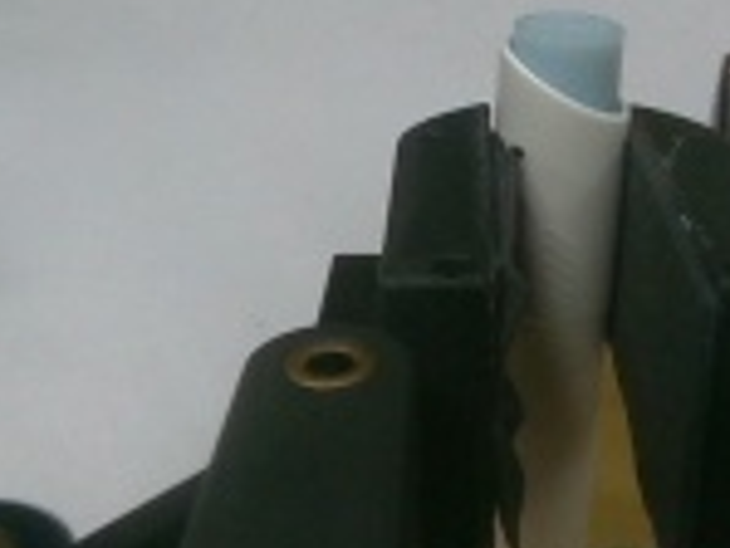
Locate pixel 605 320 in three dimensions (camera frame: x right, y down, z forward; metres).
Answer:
(0.022, 0.004, 0.095)

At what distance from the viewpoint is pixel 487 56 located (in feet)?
0.99

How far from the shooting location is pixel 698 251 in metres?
0.08

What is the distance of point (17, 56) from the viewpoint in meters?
0.31

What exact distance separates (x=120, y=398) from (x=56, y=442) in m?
0.01

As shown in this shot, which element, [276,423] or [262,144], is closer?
[276,423]

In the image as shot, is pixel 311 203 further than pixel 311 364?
Yes

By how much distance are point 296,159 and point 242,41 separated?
0.165ft

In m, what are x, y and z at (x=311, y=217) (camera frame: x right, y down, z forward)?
(-0.013, -0.014, 0.266)

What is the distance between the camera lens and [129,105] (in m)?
0.29

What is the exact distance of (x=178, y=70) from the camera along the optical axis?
30.1 centimetres

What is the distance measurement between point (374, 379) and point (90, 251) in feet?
0.67

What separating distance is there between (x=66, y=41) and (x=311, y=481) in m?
0.27

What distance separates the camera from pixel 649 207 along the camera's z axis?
0.280 feet

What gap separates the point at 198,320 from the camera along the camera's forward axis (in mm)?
248

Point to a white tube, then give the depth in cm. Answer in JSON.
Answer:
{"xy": [551, 188], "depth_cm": 9.0}

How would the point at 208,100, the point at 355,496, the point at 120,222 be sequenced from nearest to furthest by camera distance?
1. the point at 355,496
2. the point at 120,222
3. the point at 208,100

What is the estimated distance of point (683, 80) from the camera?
0.964ft
